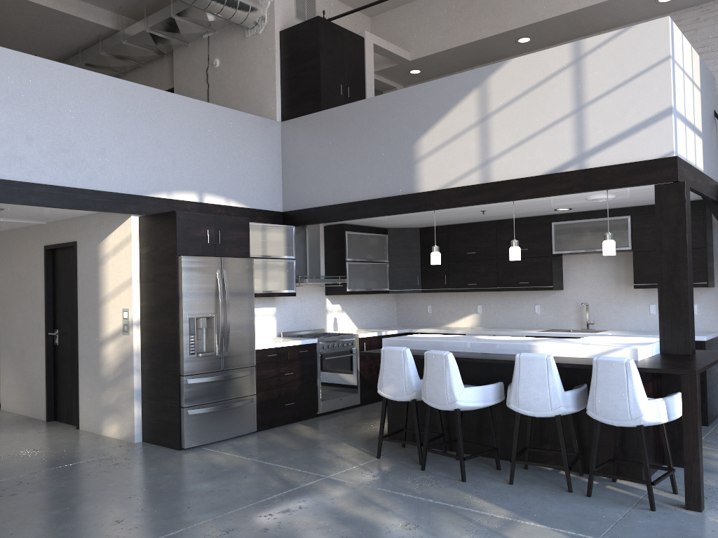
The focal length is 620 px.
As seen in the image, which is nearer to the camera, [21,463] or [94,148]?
[21,463]

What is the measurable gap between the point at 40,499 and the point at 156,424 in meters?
1.56

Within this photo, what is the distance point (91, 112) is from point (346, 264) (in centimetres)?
346

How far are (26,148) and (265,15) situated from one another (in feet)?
12.0

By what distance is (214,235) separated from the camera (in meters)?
6.00

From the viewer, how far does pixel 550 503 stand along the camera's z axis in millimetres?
4044

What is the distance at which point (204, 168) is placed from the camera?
6.68 m

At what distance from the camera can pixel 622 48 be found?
5047 mm

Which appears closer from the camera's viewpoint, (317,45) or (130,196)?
(130,196)

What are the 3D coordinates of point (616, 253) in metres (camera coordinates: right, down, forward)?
(3.03, -0.30, 7.32)

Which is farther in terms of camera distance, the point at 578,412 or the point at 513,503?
the point at 578,412

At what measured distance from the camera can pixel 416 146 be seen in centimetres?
632

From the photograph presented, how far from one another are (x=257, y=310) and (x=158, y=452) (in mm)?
2121

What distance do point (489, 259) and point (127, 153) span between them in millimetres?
4499

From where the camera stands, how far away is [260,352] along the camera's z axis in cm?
635

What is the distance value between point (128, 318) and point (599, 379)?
4.29m

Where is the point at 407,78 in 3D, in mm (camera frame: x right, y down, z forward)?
(726, -3023, 9397)

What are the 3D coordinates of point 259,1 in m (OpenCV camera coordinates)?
(-1.22, -3.40, 7.61)

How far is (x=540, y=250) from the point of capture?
757cm

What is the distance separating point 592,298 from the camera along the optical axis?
7.50 metres

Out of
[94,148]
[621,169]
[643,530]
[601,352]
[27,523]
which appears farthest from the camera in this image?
[94,148]

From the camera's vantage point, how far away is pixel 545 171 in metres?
5.46

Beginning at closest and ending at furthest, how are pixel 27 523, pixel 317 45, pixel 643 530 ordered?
pixel 643 530
pixel 27 523
pixel 317 45
